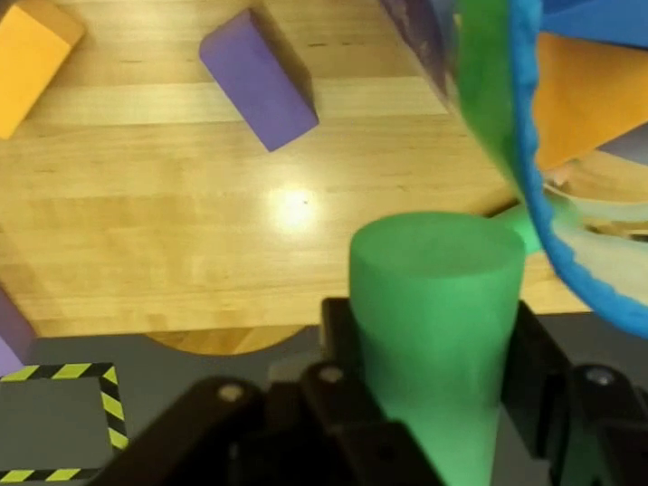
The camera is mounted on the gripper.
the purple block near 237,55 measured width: 1.4 inches
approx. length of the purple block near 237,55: 3.0 inches
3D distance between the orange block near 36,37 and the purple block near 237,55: 4.4 inches
